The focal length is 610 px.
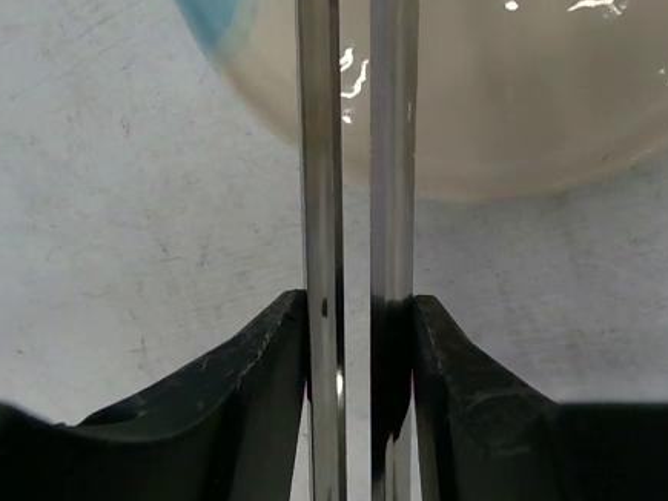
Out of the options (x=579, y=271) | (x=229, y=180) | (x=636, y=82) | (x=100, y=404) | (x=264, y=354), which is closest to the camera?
(x=264, y=354)

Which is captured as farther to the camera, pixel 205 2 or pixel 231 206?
pixel 231 206

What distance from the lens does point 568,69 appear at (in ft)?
0.526

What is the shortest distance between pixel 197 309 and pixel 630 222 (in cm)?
18.2

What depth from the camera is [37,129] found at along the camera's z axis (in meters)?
0.285

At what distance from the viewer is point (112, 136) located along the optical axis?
0.861 ft

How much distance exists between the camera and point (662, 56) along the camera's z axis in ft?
0.485

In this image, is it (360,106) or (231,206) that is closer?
(360,106)

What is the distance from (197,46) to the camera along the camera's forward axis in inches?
8.92

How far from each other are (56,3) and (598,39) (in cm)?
21.4

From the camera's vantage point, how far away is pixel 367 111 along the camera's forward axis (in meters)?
0.193

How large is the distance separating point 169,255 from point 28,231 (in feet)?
0.307

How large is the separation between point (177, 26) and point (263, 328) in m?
0.154

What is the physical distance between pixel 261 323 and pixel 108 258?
0.193m

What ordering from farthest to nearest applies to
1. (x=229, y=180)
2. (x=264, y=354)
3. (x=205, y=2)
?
1. (x=229, y=180)
2. (x=205, y=2)
3. (x=264, y=354)

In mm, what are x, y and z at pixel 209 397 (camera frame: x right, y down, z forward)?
(-17, 20, 84)

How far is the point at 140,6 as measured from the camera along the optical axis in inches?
9.18

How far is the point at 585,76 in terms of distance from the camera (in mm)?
159

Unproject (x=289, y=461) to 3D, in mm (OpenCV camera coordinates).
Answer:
(-8, 38, 109)

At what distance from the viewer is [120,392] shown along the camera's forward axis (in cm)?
32.1

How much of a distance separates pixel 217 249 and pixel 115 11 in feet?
0.332

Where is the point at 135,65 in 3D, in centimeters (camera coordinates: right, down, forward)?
(-7.8, -7.4, 24.4)
